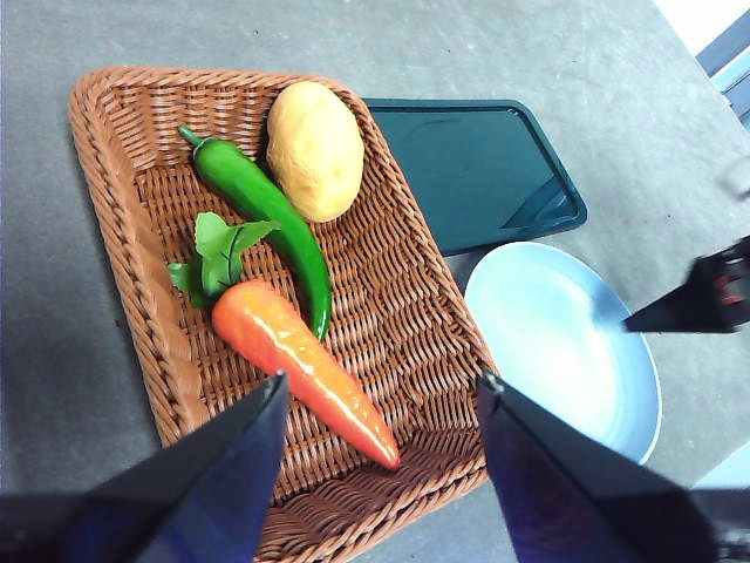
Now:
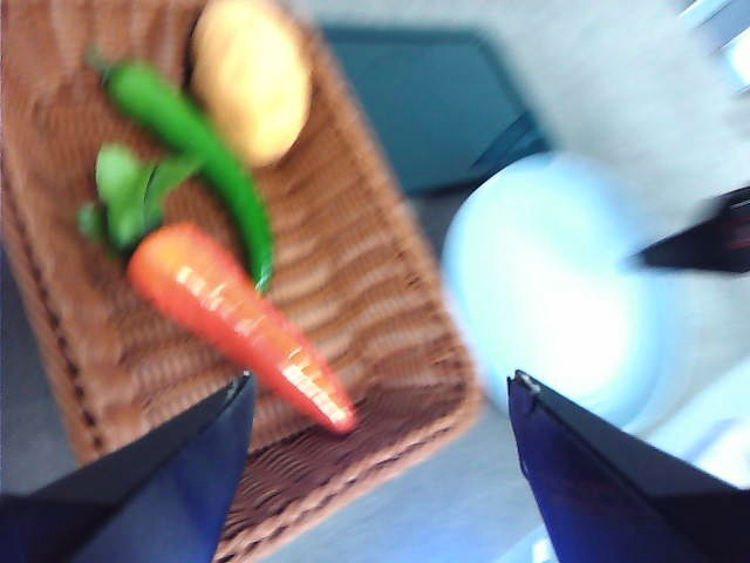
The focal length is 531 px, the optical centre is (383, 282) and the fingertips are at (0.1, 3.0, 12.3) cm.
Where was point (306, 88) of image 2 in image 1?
[362, 158]
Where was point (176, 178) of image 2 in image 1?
[255, 236]
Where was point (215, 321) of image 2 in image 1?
[283, 362]
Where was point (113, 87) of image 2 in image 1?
[201, 157]
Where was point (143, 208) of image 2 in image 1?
[229, 261]
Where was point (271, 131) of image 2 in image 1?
[333, 196]
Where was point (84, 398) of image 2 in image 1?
[181, 422]
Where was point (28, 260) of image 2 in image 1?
[139, 302]
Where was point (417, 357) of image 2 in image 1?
[460, 400]
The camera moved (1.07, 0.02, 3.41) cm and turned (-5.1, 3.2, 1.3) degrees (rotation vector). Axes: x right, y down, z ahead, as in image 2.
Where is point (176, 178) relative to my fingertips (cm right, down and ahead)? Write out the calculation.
Same point in image 1: (255, 236)
Lens distortion: small
Without the rotation = (255, 236) rotated by (5.1, -3.2, -1.3) degrees = (220, 190)
Disparity in x = 220 - 176 = 44 px
Pixels from centre = 220 - 383 = -163 px
Depth = (focal length * move right - pixels from centre * move ahead) / disparity = (531 * 1.07 - (-163) * 3.41) / 44 = (568.17 - (-555.83)) / 44 = 1124 / 44 = 25.5 cm
Right of the camera = (x - centre x) * depth / focal length = (176 - 383) * 25.5 / 531 = -9.9 cm
Down from the camera = (y - centre y) * depth / focal length = (178 - 282) * 25.5 / 531 = -5.0 cm
From the fingertips = (right, down, depth) - fingertips = (-9.9, -5.0, 25.5) - (0.1, 3.0, 12.3) = (-10.0, -8.0, 13.2) cm
Between the fingers? no
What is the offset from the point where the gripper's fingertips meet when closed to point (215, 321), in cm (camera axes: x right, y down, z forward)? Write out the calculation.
Same point in image 1: (283, 362)
Lens distortion: small
Without the rotation = (283, 362) rotated by (5.1, -3.2, -1.3) degrees = (254, 317)
Disparity in x = 254 - 215 = 39 px
Pixels from centre = 254 - 383 = -129 px
Depth = (focal length * move right - pixels from centre * move ahead) / disparity = (531 * 1.07 - (-129) * 3.41) / 39 = (568.17 - (-439.89)) / 39 = 1008.06 / 39 = 25.8 cm
Right of the camera = (x - centre x) * depth / focal length = (215 - 383) * 25.8 / 531 = -8.2 cm
Down from the camera = (y - centre y) * depth / focal length = (321 - 282) * 25.8 / 531 = 1.9 cm
From the fingertips = (right, down, depth) - fingertips = (-8.2, 1.9, 25.8) - (0.1, 3.0, 12.3) = (-8.3, -1.1, 13.5) cm
Between the fingers? no
